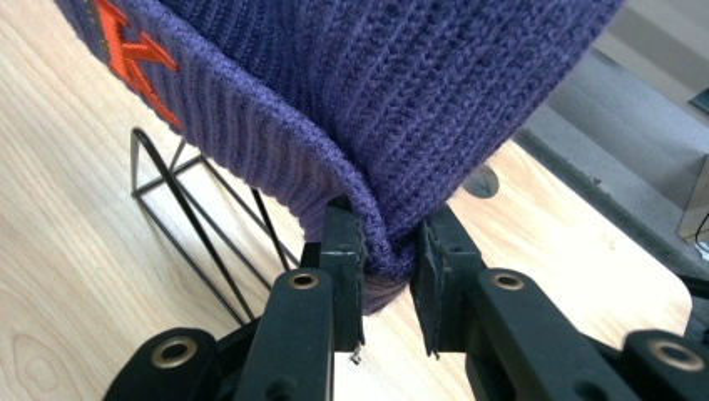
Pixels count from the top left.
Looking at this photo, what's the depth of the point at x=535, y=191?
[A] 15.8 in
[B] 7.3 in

A

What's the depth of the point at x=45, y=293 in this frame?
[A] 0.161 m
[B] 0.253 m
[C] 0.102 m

B

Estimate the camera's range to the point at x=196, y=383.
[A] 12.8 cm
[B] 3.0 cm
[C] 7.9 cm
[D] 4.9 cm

D

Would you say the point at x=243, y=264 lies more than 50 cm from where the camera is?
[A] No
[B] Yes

A

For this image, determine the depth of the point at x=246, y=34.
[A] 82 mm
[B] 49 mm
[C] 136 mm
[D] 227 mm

A

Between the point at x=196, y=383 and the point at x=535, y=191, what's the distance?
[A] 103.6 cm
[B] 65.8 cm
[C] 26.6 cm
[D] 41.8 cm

D

